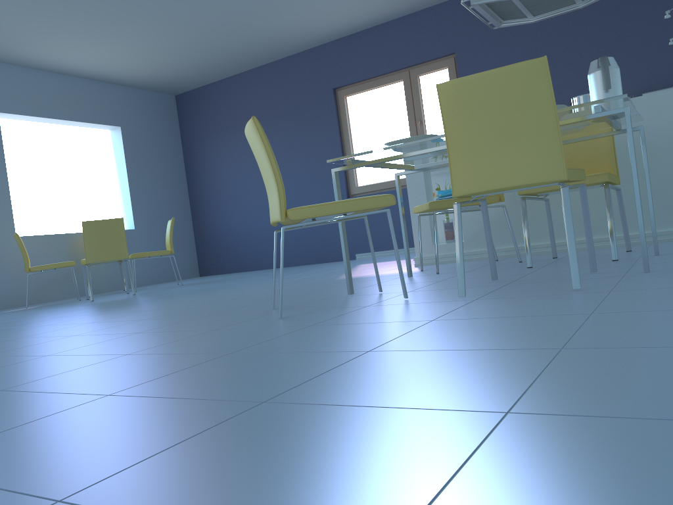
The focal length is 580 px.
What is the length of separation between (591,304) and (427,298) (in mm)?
649

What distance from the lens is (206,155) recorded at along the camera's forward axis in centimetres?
776

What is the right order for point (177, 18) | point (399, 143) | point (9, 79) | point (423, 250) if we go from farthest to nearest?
point (9, 79) > point (177, 18) > point (423, 250) > point (399, 143)

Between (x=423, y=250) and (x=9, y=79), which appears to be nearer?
(x=423, y=250)

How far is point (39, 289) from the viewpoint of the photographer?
239 inches

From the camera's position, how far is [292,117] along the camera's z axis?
22.9ft

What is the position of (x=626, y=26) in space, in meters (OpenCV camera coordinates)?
(2.53, -1.97, 5.08)

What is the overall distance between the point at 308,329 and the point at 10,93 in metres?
5.76

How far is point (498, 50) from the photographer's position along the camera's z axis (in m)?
5.67

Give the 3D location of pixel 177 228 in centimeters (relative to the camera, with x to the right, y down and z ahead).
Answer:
(-211, -32, 777)

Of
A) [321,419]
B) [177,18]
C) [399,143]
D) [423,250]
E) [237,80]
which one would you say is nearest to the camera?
[321,419]

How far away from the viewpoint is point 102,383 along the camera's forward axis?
1.26 m

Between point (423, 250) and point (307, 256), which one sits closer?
point (423, 250)

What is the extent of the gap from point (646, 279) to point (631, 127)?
51cm

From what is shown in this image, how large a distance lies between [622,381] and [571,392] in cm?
8

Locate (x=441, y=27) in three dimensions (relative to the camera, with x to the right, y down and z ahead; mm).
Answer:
(1069, -2288, 5943)

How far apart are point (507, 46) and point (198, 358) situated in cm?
515

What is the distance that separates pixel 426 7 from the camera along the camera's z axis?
6.00 meters

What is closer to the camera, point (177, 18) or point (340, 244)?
point (177, 18)

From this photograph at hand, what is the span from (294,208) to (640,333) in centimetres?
122

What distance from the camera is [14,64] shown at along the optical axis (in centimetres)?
607

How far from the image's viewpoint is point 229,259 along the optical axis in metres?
7.71

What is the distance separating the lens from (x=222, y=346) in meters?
1.55
